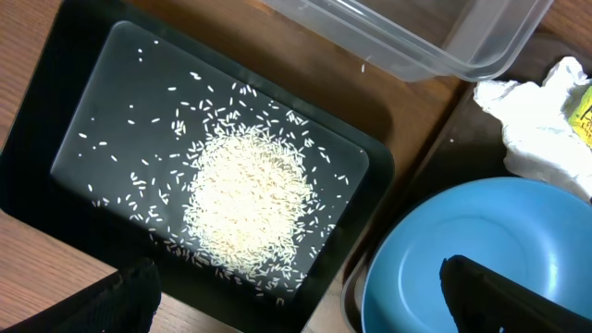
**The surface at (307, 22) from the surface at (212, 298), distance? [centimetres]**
24.7 centimetres.

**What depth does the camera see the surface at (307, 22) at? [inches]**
9.6 inches.

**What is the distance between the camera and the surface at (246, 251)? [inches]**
10.7 inches.

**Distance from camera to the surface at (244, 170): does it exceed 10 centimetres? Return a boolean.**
True

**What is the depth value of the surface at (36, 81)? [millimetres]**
218 millimetres.

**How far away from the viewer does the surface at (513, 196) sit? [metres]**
0.237 metres.

